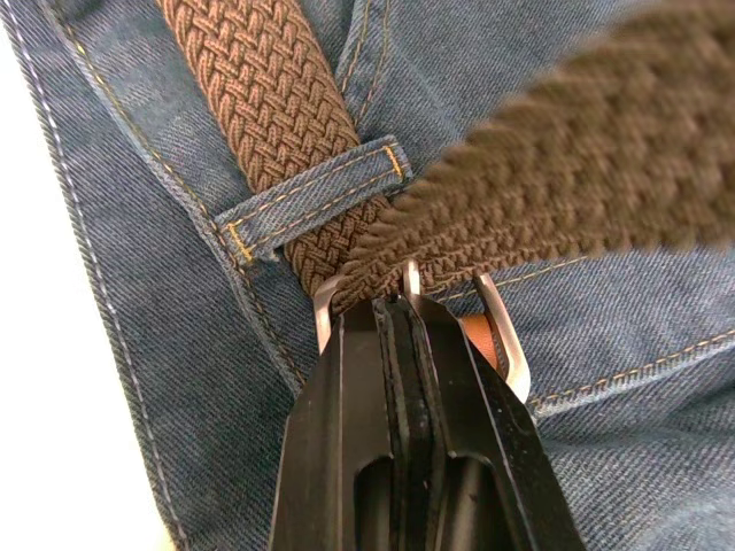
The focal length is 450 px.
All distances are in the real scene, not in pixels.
What's the distance between the spot at (628, 455) and the spot at (644, 339)?
=> About 27 millimeters
Please give distance of the spot at (573, 134) from the spot at (677, 427).
=> About 70 millimeters
In this image, which is closer: the spot at (517, 412) or the spot at (677, 427)?
=> The spot at (517, 412)
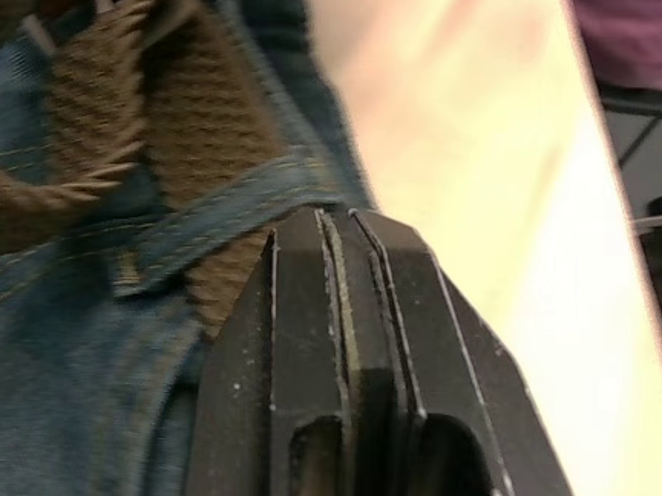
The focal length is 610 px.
What's the distance between the spot at (449, 19) and the spot at (321, 192)?
=> About 220 millimeters
Please give distance of the spot at (155, 261) from the spot at (242, 68).
=> About 41 millimeters
In this image, which is closer: the spot at (351, 231) or the spot at (449, 19)?
=> The spot at (351, 231)
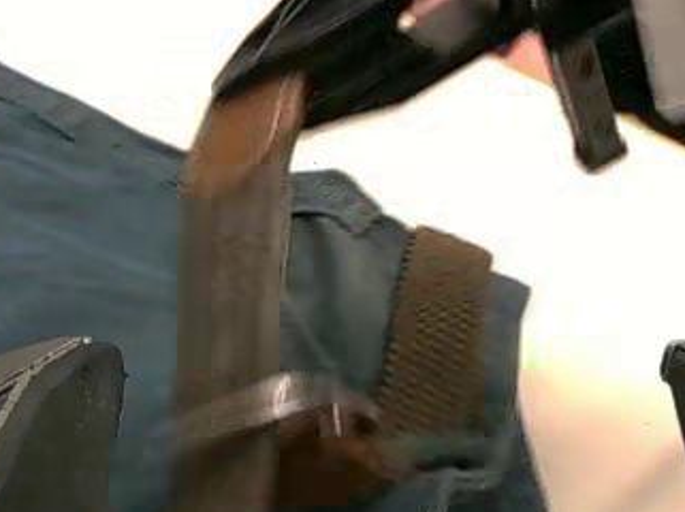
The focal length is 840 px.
What's the distance between the spot at (440, 461) and the spot at (425, 408)?
=> About 22 millimeters
Please give distance of the spot at (43, 353) from the spot at (372, 77).
=> About 126 millimeters
In this image, which is closer: the spot at (442, 391) or the spot at (43, 353)?
=> The spot at (43, 353)
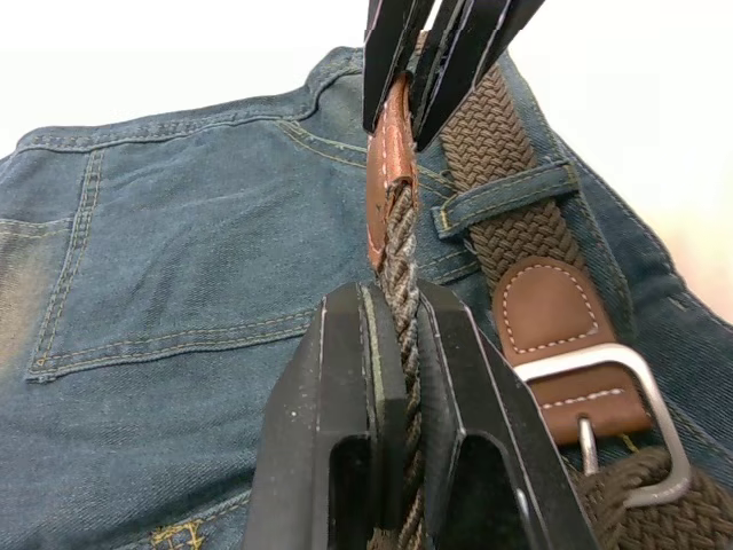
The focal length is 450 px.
What's the distance between the spot at (308, 69) and the spot at (447, 165)?
=> About 173 millimeters
Please give distance of the spot at (53, 296) from the spot at (675, 323).
=> About 280 millimeters
In this image, which is closer: the spot at (308, 69) or the spot at (61, 269)?
=> The spot at (61, 269)
